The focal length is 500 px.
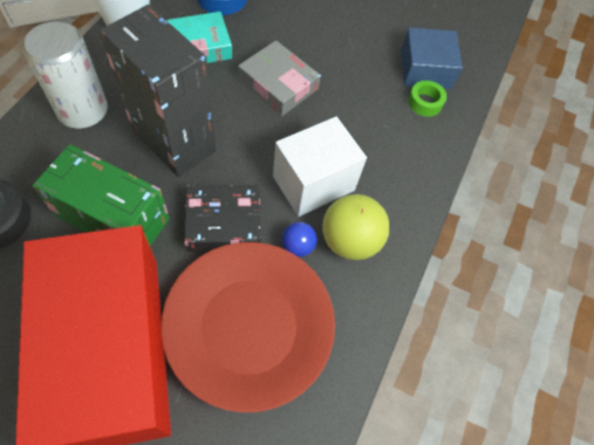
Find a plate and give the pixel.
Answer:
[247, 327]

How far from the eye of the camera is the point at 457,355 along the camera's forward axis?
1.259 meters

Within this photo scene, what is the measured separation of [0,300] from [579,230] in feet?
4.739

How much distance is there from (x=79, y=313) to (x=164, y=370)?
0.115 m

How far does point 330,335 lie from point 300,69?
1.196ft

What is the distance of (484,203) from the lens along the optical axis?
146.8 cm

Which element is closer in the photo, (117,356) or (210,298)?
(117,356)

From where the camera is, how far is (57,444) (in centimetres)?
39.6

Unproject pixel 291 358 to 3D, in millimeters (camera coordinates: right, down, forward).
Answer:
(-6, 144, 533)

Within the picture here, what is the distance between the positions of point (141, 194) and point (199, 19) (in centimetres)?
32.5

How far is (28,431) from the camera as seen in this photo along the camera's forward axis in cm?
39.8

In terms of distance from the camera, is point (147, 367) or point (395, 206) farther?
point (395, 206)

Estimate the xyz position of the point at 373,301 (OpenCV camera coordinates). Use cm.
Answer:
(8.6, 9.0, 57.7)

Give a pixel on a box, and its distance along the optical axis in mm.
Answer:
(206, 34), 707 mm

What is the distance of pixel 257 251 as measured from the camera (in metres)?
0.571

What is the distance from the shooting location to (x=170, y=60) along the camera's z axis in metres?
0.495

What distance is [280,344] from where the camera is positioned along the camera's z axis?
1.775 ft

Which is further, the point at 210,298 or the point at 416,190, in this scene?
the point at 416,190

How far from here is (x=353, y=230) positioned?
1.783 feet

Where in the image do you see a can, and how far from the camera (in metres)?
(66, 74), 0.562 metres
